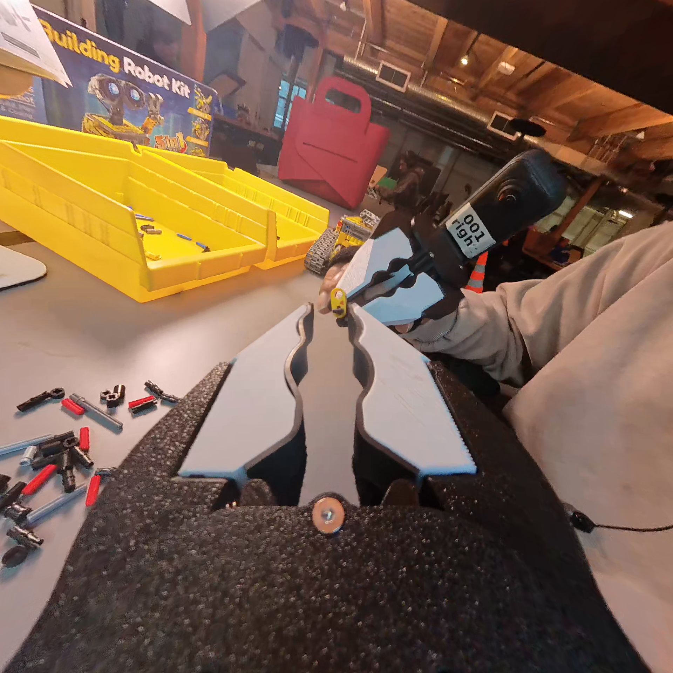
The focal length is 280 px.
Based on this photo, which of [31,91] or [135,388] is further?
[31,91]

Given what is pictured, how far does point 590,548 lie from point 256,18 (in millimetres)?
5577

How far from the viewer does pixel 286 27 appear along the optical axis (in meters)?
4.19

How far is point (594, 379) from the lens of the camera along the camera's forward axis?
248mm

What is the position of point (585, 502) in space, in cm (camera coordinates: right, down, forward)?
(18.2, 12.1, 20.7)

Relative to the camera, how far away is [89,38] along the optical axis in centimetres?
40.0

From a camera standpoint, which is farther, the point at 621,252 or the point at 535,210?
the point at 621,252

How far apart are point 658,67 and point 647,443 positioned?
15.128 ft

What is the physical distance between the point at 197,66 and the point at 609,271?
0.76m

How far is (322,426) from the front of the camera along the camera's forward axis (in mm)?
256

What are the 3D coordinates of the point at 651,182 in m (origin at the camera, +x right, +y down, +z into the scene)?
(5.283, -2.578, 4.736)

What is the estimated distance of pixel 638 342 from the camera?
0.23 m

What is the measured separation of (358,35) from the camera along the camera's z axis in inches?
192.54

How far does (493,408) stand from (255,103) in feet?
8.90

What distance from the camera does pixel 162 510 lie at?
5.6 centimetres

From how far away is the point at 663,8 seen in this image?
8.177 ft

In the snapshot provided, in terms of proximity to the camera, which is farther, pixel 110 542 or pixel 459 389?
pixel 459 389

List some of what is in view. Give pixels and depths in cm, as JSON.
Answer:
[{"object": "grey table", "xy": [91, 327], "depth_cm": 25.7}, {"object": "kit box", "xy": [120, 91], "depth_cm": 45.1}, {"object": "red bag", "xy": [327, 145], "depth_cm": 92.6}, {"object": "tracked model", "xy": [338, 236], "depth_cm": 53.3}]
